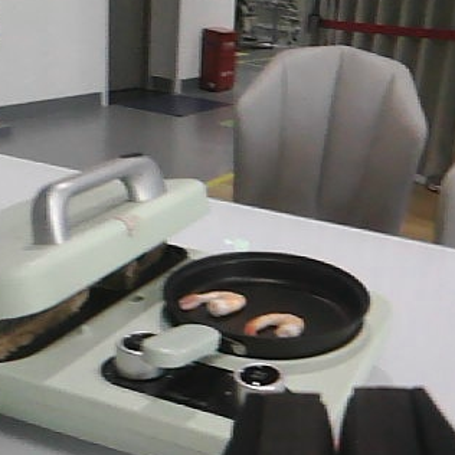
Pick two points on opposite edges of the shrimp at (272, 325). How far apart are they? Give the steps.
True size ≈ 4.4 cm
Opposite edges: (245, 325), (303, 325)
Apparent size = 303 - 245 = 58 px
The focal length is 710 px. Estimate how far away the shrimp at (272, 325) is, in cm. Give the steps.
Distance = focal length · true size / apparent size = 710 · 4.4 / 58 = 53.9 cm
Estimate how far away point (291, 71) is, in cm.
182.0
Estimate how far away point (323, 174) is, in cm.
188.4
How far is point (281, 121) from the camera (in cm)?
182.7
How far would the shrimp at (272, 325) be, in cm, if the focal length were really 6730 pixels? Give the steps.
Distance = focal length · true size / apparent size = 6730 · 4.4 / 58 = 510.6 cm
